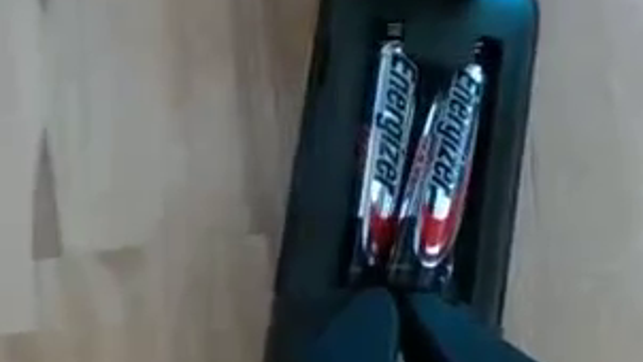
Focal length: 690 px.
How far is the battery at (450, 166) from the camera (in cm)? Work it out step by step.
Physical size ≈ 1.0 cm
Opposite edges: (413, 159), (471, 170)
Size in pixels = √((471 - 413)² + (170 - 159)²) = 59 px
Distance = focal length × physical size / size in pixels = 690 × 1.0 / 59 = 11.7 cm
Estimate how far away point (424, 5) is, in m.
0.119
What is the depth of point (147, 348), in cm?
12.4
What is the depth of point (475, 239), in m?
0.117
